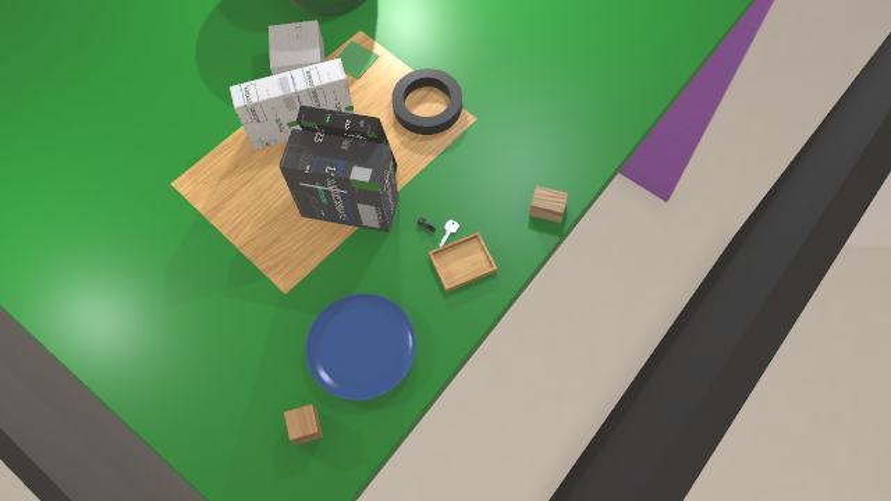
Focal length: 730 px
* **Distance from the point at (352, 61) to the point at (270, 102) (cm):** 20.8 centimeters
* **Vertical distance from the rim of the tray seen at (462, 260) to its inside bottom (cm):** 0.8 centimeters
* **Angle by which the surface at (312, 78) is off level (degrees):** 1 degree
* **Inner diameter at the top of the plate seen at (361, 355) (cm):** 14.8 centimeters
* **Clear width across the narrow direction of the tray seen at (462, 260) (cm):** 5.6 centimeters
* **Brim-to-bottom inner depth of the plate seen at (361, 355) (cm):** 1.0 centimeters
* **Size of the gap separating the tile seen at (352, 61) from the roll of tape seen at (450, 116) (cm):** 7.0 centimeters
